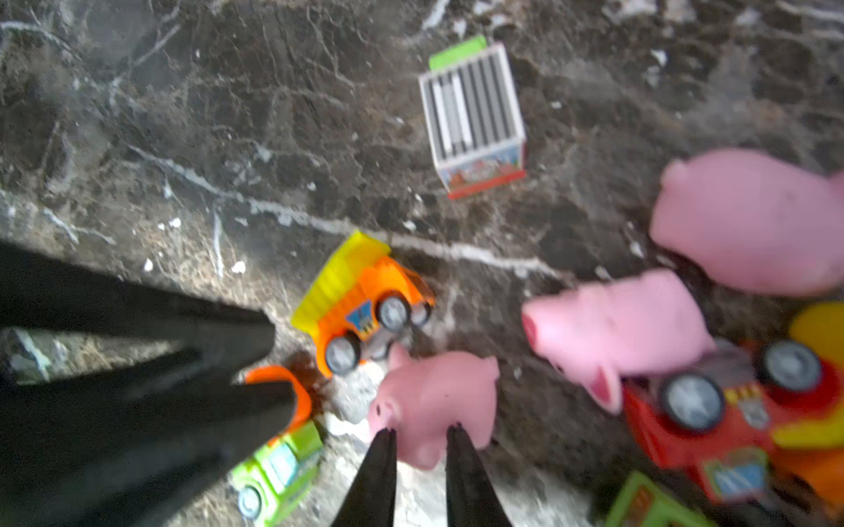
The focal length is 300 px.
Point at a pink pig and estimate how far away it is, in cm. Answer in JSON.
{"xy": [435, 392], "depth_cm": 9.5}
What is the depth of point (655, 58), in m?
0.105
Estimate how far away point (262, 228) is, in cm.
15.3
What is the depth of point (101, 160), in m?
0.194
